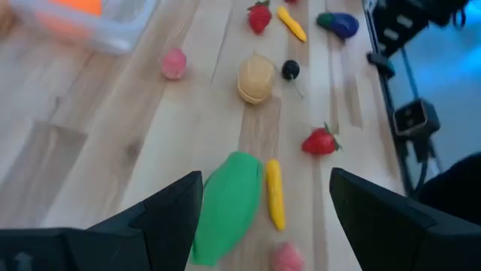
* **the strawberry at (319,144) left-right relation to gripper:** right
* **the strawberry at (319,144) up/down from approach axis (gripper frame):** 4.3 cm down
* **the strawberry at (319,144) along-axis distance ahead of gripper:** 15.5 cm
